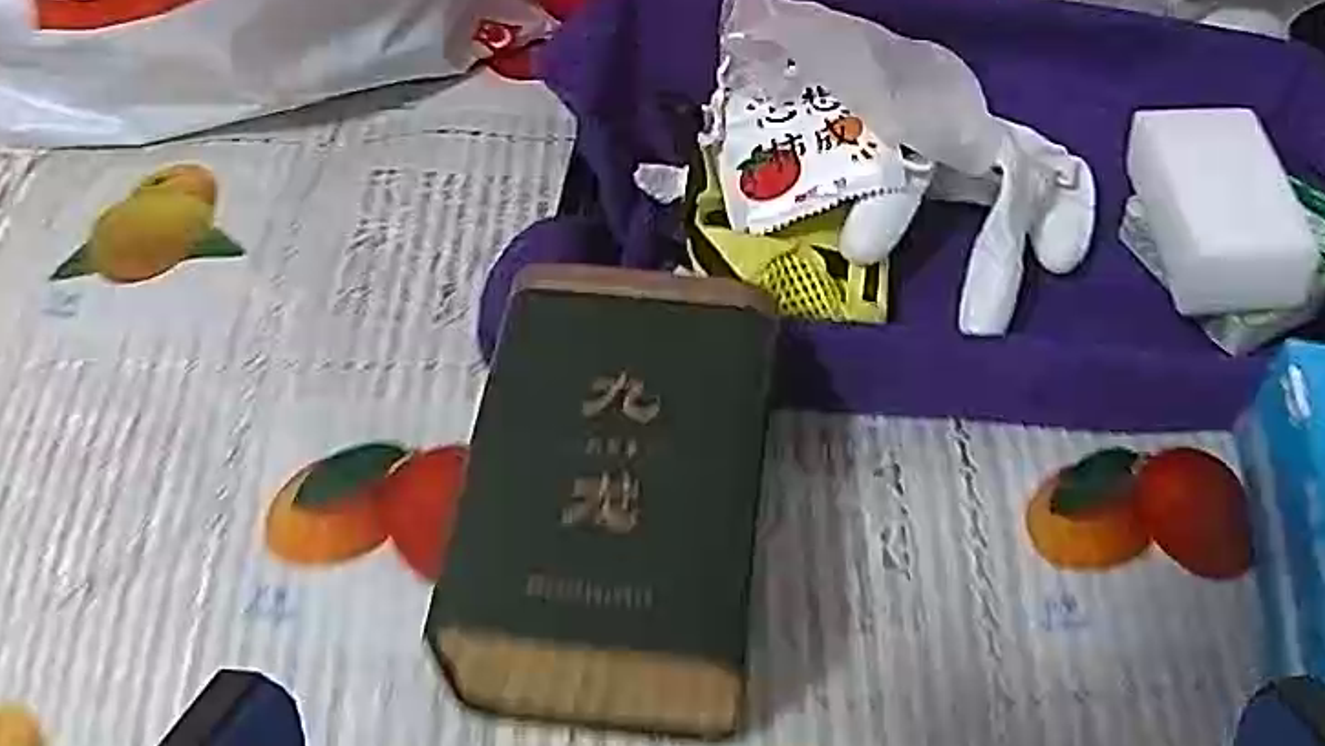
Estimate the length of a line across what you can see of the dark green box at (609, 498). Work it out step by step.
True size ~ 7.6 cm
Edge pixels: (463, 485), (758, 512)
Size in pixels = sqrt((758 - 463)**2 + (512 - 485)**2) = 296 px
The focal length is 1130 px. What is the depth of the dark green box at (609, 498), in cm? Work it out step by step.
Distance = focal length * true size / size in pixels = 1130 * 7.6 / 296 = 29.0 cm
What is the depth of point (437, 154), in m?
0.446
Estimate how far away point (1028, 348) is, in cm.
35.4
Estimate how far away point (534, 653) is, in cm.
26.2
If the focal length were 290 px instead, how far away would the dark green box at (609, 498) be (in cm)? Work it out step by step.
Distance = focal length * true size / size in pixels = 290 * 7.6 / 296 = 7.4 cm
